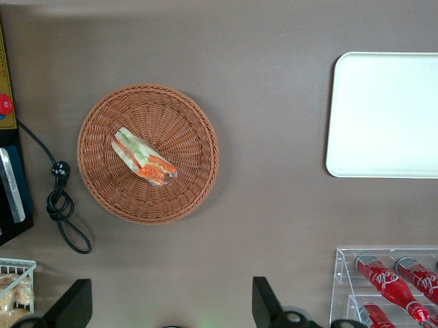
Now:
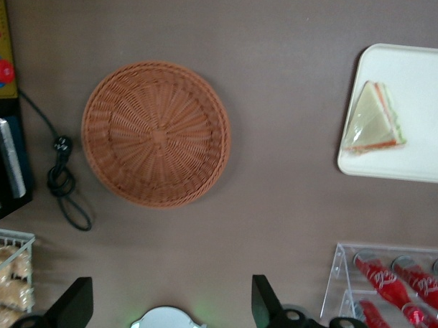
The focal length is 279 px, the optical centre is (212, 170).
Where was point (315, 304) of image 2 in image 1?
[322, 314]
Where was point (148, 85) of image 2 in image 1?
[138, 107]
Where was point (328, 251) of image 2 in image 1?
[329, 257]
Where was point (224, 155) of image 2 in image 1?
[214, 167]
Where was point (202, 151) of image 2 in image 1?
[193, 166]
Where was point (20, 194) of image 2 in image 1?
[20, 219]
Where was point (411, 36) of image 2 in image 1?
[380, 43]
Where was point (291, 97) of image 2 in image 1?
[275, 107]
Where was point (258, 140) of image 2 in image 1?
[247, 151]
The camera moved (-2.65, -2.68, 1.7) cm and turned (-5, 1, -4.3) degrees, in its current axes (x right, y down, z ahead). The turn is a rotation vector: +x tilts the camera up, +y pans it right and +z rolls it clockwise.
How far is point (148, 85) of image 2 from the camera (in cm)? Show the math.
In image 1: (138, 107)
Lens distortion: small
Corrected for the turn = (138, 107) rotated by (5, -1, 4.3) degrees = (137, 75)
Disparity in x = 137 - 148 = -11 px
Pixels from centre = 137 - 212 = -75 px
Depth = (focal length * move right - pixels from centre * move ahead) / disparity = (279 * (-2.65) - (-75) * 1.7) / (-11) = (-739.35 - (-127.5)) / (-11) = -611.85 / (-11) = 55.6 cm
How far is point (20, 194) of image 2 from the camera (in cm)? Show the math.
In image 1: (20, 219)
Lens distortion: small
Corrected for the turn = (20, 219) rotated by (5, -1, 4.3) degrees = (12, 180)
Disparity in y = 180 - 194 = -14 px
Pixels from centre = 180 - 170 = 10 px
Depth = (focal length * move down - pixels from centre * move ahead) / disparity = (279 * (-2.68) - 10 * 1.7) / (-14) = (-747.72 - 17) / (-14) = -764.72 / (-14) = 54.6 cm
